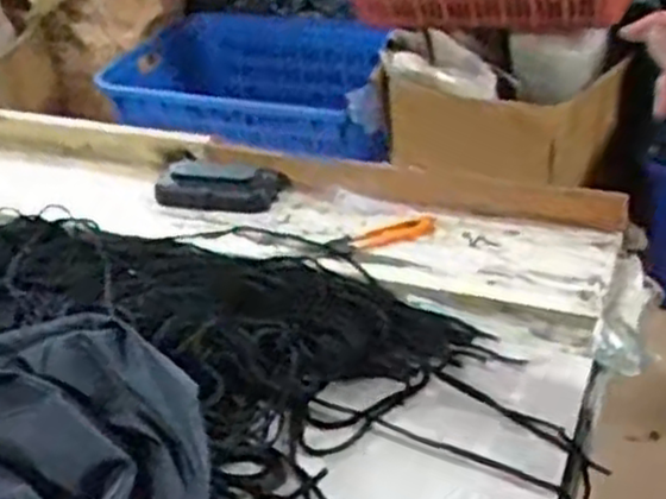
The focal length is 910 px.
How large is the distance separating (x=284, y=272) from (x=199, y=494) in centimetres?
25.0

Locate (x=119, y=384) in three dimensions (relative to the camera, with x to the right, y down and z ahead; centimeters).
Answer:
(-11.8, 7.5, 49.9)

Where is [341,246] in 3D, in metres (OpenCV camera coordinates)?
(0.007, -0.002, 0.718)

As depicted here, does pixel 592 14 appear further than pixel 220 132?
No

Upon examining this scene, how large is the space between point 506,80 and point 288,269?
1.043 meters

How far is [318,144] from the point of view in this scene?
1714 mm

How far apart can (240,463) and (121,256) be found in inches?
9.16

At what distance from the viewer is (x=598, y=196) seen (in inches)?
27.62

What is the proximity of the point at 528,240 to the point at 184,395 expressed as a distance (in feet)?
1.070

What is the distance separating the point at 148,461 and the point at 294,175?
1.191 feet

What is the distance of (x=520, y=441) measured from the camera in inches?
21.91

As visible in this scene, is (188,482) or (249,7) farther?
(249,7)

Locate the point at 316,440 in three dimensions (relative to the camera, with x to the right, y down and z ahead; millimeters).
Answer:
(-10, 121, 576)

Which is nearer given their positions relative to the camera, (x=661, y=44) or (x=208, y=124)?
(x=661, y=44)

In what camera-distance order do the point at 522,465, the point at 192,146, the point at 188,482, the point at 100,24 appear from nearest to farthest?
1. the point at 188,482
2. the point at 522,465
3. the point at 192,146
4. the point at 100,24

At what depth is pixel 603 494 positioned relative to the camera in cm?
148.9

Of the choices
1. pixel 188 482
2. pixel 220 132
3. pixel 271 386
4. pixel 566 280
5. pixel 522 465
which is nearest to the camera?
pixel 188 482

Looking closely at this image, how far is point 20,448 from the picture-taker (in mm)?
494

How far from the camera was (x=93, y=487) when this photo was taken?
486 millimetres

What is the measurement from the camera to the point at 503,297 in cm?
66.7

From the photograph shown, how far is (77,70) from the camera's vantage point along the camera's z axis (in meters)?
2.139

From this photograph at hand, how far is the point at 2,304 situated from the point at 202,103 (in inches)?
46.33

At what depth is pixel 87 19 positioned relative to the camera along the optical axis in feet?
6.664
